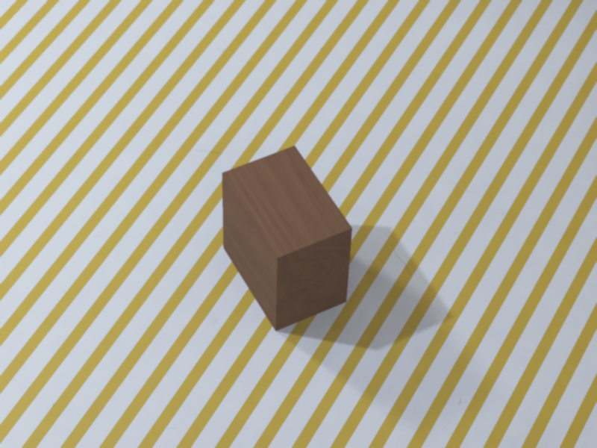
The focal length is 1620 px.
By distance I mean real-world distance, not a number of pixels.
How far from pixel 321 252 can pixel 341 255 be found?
11mm

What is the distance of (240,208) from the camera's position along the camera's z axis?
0.561 metres

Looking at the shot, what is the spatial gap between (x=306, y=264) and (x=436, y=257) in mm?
66

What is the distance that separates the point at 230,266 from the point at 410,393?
0.084 meters

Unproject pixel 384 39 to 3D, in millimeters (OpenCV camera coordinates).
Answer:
(36, -76, 670)

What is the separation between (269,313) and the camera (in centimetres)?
57.5

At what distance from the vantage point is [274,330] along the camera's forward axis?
576 mm

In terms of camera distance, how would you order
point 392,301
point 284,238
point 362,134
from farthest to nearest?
point 362,134
point 392,301
point 284,238

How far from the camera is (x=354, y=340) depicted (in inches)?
22.60

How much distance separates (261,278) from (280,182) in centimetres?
3.5

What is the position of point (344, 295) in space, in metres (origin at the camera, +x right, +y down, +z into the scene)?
(0.016, 0.026, 0.581)

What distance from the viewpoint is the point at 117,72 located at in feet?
2.148

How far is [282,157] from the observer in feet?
1.874

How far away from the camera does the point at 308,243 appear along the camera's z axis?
0.547 meters

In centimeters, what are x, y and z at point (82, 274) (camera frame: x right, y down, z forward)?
(-7.9, 1.8, 59.0)

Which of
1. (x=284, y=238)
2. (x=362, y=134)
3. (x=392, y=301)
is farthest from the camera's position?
(x=362, y=134)

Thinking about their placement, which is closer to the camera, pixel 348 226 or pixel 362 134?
pixel 348 226

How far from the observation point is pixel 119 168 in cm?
62.2

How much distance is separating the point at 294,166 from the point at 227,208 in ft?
0.094

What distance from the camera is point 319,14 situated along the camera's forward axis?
2.227ft

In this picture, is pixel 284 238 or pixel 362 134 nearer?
pixel 284 238

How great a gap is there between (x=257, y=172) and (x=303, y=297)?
0.047 meters

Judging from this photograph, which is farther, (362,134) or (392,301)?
(362,134)
